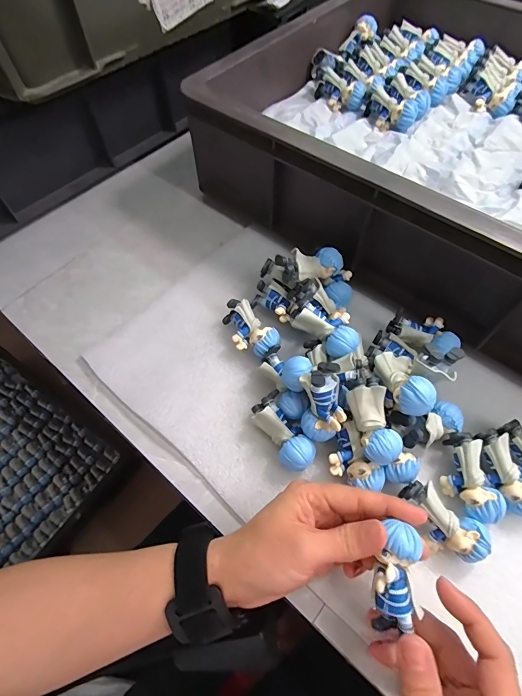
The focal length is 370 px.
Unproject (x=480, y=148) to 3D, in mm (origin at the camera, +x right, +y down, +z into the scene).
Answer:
(237, -215, 401)

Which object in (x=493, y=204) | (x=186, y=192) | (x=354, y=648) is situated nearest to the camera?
(x=354, y=648)

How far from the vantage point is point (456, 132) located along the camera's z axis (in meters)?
0.422

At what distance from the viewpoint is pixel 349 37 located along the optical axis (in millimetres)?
480

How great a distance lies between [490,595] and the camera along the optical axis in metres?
0.256

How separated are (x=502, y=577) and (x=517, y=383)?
0.158m

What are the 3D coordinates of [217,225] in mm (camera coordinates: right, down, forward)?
(-51, -144, 439)

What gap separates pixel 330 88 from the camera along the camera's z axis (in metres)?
0.439

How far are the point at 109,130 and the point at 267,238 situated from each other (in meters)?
0.233

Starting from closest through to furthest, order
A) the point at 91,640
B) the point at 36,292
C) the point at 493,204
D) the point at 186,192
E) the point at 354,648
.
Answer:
the point at 91,640 < the point at 354,648 < the point at 493,204 < the point at 36,292 < the point at 186,192

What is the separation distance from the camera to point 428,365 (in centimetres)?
27.3

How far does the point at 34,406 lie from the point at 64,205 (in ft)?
2.614

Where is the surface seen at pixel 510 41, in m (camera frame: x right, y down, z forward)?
(0.308, -0.378, 0.459)

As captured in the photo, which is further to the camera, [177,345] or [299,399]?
[177,345]

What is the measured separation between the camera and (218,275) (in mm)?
400

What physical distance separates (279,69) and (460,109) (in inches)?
8.61

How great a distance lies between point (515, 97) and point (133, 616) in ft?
2.032

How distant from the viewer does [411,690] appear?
0.190m

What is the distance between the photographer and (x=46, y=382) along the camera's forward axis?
1.097m

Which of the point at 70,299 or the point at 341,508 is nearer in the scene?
the point at 341,508

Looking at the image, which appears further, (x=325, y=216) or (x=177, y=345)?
(x=325, y=216)

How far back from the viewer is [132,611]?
0.227 metres

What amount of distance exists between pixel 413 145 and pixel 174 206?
27.9 cm
